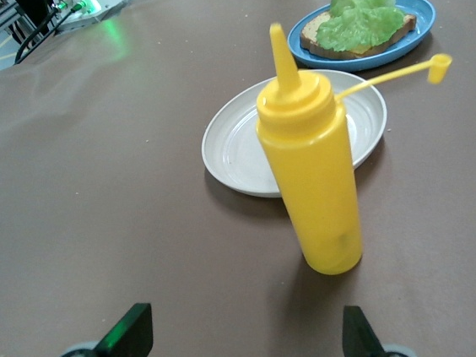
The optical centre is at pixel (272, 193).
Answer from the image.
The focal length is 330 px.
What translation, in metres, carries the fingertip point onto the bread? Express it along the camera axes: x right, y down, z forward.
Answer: (0.064, -0.290, 0.310)
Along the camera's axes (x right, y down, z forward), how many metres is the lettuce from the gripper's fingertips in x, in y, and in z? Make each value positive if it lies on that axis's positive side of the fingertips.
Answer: (0.134, -0.288, 0.259)
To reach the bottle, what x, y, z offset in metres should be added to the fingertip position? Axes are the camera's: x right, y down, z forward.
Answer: (0.025, -0.088, -0.010)
